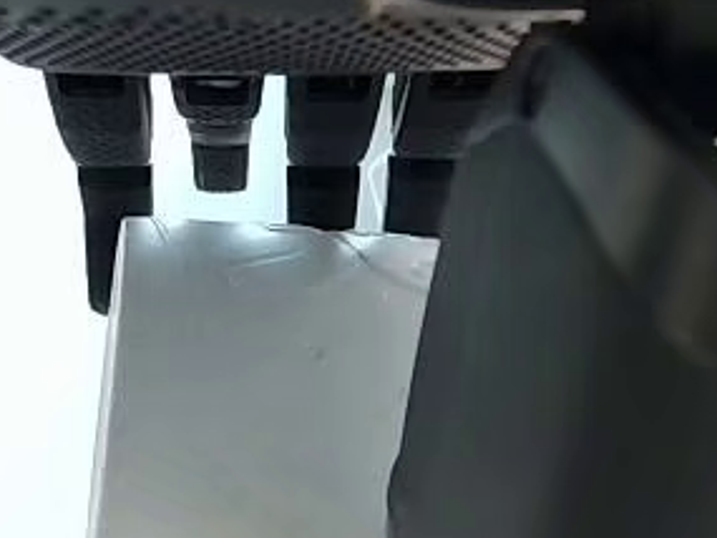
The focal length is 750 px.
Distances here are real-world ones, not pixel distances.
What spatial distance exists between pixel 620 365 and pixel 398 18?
0.030 metres

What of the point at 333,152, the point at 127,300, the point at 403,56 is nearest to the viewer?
the point at 403,56

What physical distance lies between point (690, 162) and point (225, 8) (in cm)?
3.4

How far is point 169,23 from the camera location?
0.204ft

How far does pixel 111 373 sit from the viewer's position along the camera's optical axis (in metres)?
0.105

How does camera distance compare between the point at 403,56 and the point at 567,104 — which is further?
the point at 403,56

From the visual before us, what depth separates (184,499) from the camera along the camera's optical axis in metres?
0.101

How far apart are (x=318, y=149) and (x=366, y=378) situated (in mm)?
46

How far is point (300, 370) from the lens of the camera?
0.348 feet

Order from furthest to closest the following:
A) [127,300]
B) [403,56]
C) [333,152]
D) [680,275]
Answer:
[333,152] → [127,300] → [403,56] → [680,275]

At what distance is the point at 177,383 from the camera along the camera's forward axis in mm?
104

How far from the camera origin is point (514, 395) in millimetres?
55

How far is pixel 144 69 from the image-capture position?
8.4 cm

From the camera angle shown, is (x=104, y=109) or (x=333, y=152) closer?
(x=104, y=109)

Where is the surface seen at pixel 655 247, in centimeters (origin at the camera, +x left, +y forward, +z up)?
(-1.7, 4.6, 0.1)

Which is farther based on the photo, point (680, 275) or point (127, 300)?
point (127, 300)

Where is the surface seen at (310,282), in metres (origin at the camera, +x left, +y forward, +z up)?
(0.007, 0.113, -0.002)

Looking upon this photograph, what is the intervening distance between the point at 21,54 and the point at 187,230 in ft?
0.149

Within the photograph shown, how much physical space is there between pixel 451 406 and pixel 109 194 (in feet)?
0.284

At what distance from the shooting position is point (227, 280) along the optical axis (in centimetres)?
11.2

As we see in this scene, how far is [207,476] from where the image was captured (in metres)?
0.102

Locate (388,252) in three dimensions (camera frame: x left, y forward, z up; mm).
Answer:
(-5, 118, 3)

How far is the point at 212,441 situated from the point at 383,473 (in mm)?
24
